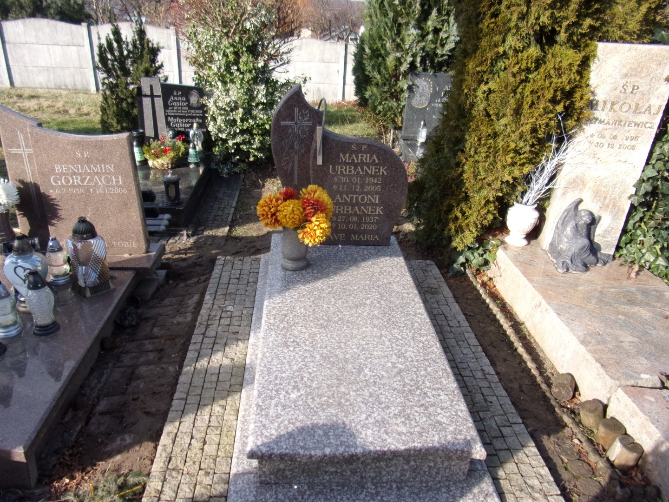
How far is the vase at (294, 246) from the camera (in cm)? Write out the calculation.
Opposite edges: (293, 229), (293, 270)
Actual span ≈ 21.6 cm
Apparent span = 270 - 229 = 41 px
Focal length ≈ 460 px
Distance = focal length · actual span / apparent span = 460 · 21.6 / 41 = 242.3 cm
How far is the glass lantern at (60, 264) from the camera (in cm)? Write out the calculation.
Opposite edges: (54, 236), (59, 285)
Actual span ≈ 26.7 cm
Apparent span = √((59 - 54)² + (285 - 236)²) = 49 px
Distance = focal length · actual span / apparent span = 460 · 26.7 / 49 = 250.7 cm
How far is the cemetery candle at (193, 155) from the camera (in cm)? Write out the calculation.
Opposite edges: (190, 142), (195, 167)
Actual span ≈ 24.7 cm
Apparent span = √((195 - 190)² + (167 - 142)²) = 25 px
Distance = focal length · actual span / apparent span = 460 · 24.7 / 25 = 454.5 cm
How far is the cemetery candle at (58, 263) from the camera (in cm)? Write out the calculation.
Opposite edges: (53, 235), (59, 285)
Actual span ≈ 26.6 cm
Apparent span = √((59 - 53)² + (285 - 235)²) = 50 px
Distance = focal length · actual span / apparent span = 460 · 26.6 / 50 = 244.7 cm
